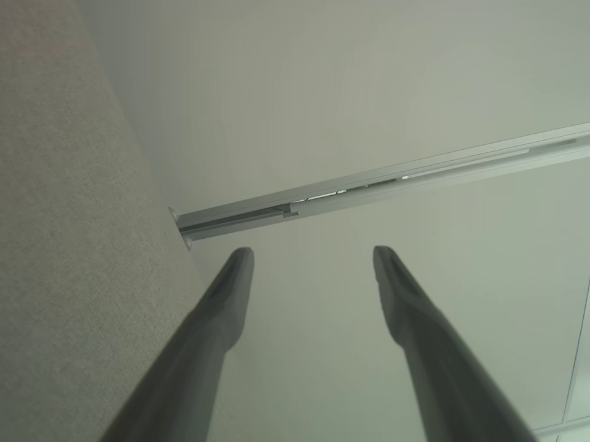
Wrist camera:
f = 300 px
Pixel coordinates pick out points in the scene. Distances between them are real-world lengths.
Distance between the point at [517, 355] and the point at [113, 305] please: about 41.5 inches
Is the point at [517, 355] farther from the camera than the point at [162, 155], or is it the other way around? the point at [517, 355]
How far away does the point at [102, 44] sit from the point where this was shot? about 22.2 inches
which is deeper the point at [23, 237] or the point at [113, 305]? the point at [113, 305]
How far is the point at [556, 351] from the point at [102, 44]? about 53.9 inches
